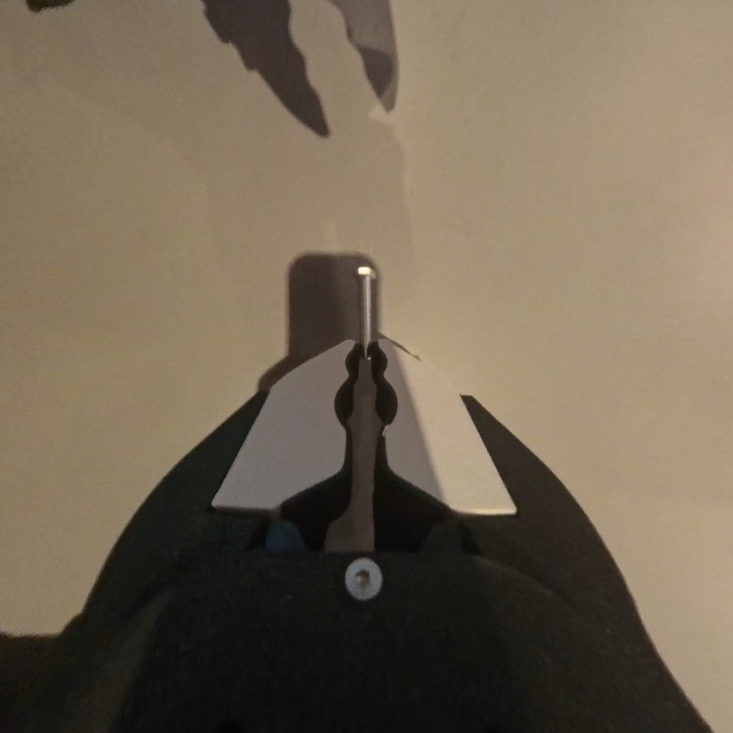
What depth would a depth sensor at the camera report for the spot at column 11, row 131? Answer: 16.6 cm
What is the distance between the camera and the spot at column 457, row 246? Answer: 16.7 cm
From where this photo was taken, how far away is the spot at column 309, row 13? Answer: 16.9 cm
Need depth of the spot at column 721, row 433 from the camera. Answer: 16.6 cm
